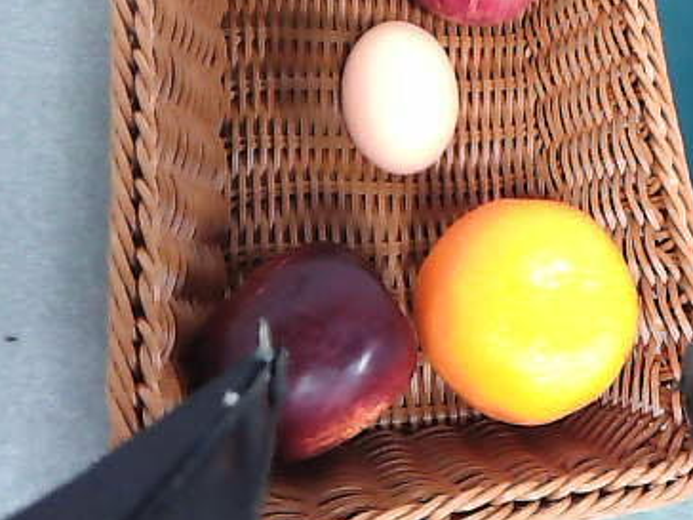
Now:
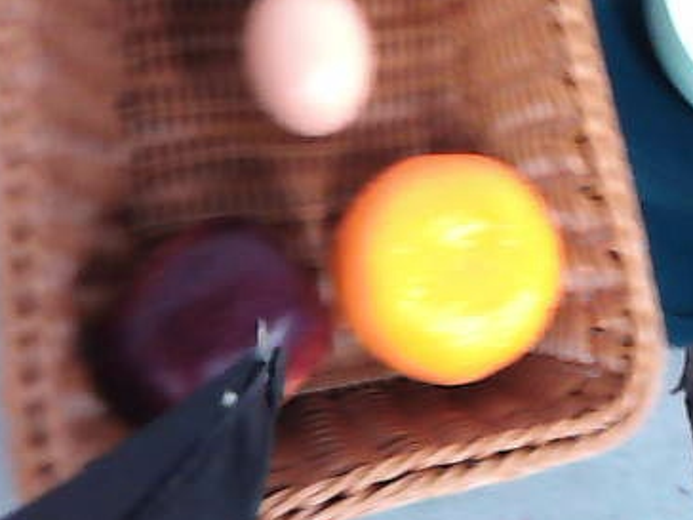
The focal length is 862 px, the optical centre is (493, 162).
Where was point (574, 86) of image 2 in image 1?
[650, 142]
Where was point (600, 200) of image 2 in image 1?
[674, 254]
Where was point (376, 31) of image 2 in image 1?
[464, 80]
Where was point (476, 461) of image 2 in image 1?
[551, 501]
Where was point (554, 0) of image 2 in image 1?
[634, 60]
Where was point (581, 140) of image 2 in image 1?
[657, 193]
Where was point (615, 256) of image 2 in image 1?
[688, 309]
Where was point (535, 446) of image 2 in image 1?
[609, 492]
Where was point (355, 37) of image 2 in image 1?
[444, 84]
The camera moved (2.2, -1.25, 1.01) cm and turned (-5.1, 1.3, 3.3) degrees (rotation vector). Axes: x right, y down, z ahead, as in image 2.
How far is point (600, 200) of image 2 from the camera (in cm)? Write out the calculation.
In image 1: (674, 254)
Lens distortion: small
Corrected for the turn = (674, 254) rotated by (5.1, -1.3, -3.3) degrees = (656, 167)
Shift in x = 656 − 600 = 56 px
Pixels from centre = 656 − 493 = 163 px
Depth = (focal length × move right − pixels from centre × move ahead) / shift = (862 × 2.2 − 163 × 1.01) / 56 = (1896.4 − 164.63) / 56 = 1731.77 / 56 = 30.9 cm
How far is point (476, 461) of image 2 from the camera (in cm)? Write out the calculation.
In image 1: (551, 501)
Lens distortion: small
Corrected for the turn = (551, 501) rotated by (5.1, -1.3, -3.3) degrees = (547, 412)
Shift in x = 547 − 476 = 71 px
Pixels from centre = 547 − 493 = 54 px
Depth = (focal length × move right − pixels from centre × move ahead) / shift = (862 × 2.2 − 54 × 1.01) / 71 = (1896.4 − 54.54) / 71 = 1841.86 / 71 = 25.9 cm
